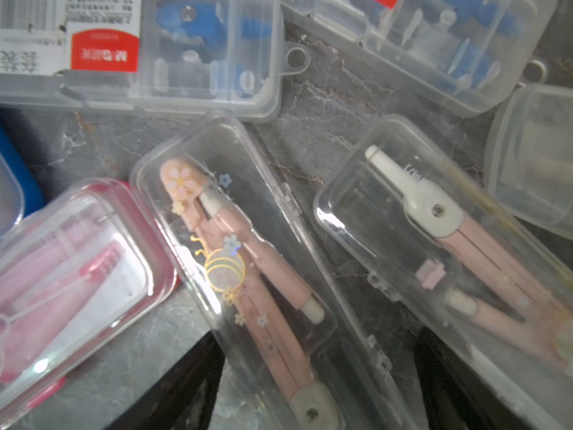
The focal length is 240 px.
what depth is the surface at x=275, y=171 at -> About 9.8 cm.
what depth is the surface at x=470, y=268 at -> About 8.5 cm.
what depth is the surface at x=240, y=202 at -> About 10.1 cm.
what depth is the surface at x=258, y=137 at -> About 9.9 cm.
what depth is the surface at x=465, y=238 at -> About 8.3 cm.
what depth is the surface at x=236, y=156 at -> About 10.1 cm.
